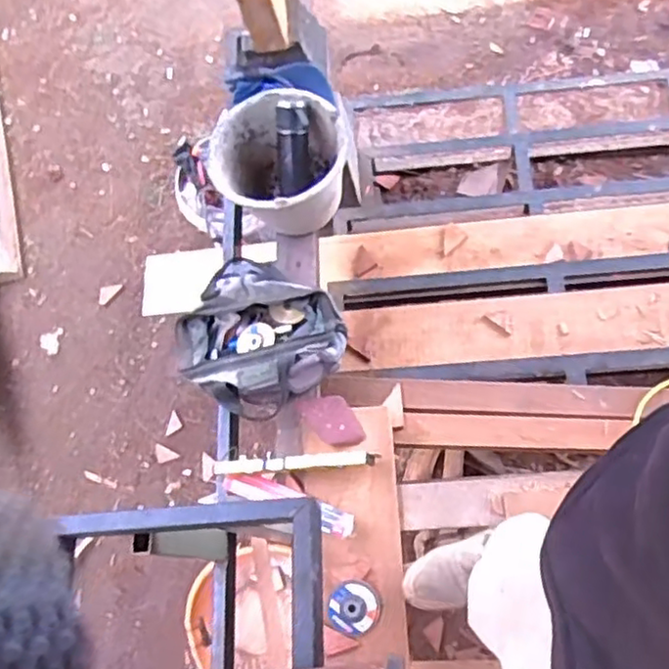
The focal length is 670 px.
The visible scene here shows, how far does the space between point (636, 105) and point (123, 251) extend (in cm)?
179.1

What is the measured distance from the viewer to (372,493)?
1.275 metres

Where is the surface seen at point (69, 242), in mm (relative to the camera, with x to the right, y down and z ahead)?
(-896, -312, 2371)

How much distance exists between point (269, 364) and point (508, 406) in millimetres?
510

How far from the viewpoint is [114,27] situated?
2.616 m

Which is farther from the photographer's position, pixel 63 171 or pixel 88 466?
pixel 63 171

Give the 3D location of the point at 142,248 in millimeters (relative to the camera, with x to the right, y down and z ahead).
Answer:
(-642, -286, 2320)

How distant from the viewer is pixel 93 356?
2.230 meters

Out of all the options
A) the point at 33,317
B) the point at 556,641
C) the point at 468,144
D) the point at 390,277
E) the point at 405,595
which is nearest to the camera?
the point at 556,641

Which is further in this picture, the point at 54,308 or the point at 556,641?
the point at 54,308

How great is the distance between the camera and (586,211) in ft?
6.020

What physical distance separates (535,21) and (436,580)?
2.083 meters

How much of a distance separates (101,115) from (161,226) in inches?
19.81

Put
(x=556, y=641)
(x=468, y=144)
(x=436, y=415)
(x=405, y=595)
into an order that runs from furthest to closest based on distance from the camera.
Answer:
1. (x=468, y=144)
2. (x=436, y=415)
3. (x=405, y=595)
4. (x=556, y=641)

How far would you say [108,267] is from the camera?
231.4 cm

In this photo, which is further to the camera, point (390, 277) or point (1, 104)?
point (1, 104)

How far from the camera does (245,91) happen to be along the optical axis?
1527 mm

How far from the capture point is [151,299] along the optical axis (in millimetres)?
1957

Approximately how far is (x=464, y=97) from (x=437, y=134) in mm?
174

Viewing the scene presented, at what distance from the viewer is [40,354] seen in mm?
2236

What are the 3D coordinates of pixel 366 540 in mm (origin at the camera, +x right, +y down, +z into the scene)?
(61, 392, 1252)

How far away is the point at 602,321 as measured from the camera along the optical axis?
156.8cm

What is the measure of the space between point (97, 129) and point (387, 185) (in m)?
1.081
